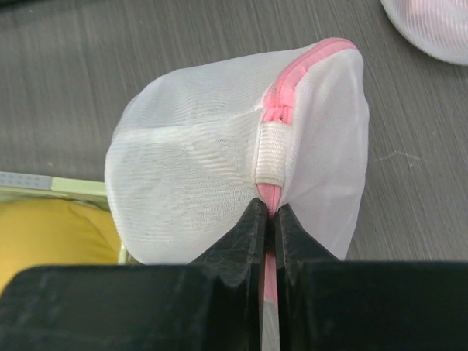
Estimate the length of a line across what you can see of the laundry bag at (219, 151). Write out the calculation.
Actual size ≈ 15.3 cm
Edges: (106, 155), (367, 146)
Size in pixels = sqrt((367 - 106)^2 + (155 - 146)^2) = 261 px
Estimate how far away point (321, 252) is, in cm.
8.9
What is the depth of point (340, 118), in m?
0.160
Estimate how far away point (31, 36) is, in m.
0.363
